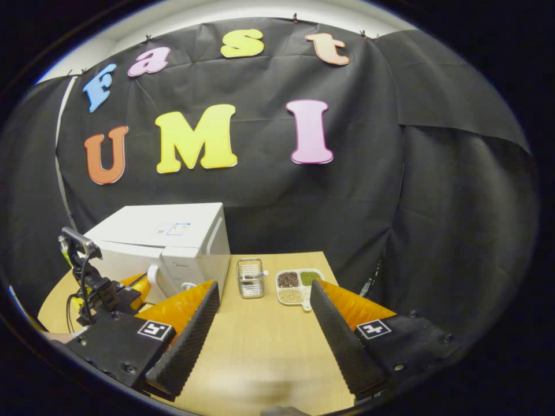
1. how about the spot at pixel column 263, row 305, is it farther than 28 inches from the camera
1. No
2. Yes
1.
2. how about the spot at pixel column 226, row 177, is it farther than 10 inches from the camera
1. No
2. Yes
2.
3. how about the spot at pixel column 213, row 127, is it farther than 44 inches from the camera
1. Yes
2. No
2.
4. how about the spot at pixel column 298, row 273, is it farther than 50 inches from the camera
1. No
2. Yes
1.
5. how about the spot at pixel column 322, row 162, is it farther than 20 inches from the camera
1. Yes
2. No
1.
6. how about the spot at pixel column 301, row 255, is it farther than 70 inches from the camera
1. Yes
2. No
2.
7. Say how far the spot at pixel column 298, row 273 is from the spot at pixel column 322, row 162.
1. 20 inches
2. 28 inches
1.
